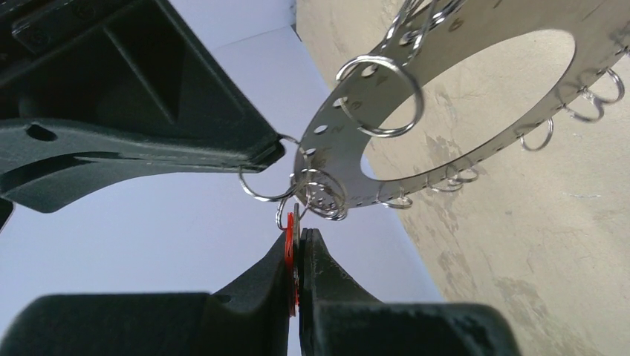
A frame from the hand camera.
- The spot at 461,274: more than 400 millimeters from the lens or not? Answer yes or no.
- yes
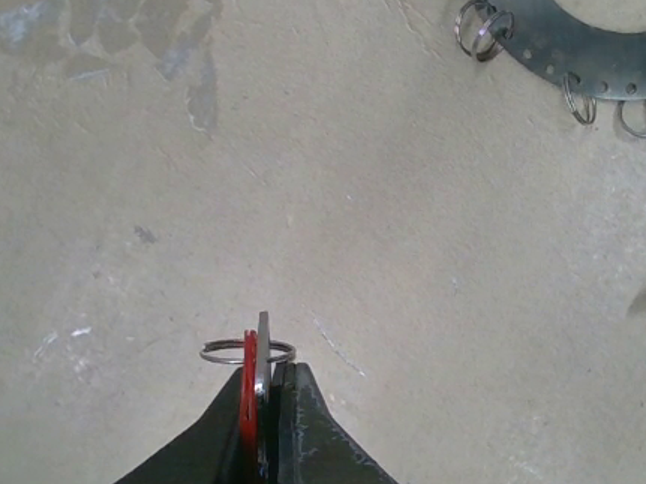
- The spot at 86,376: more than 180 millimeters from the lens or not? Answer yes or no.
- yes
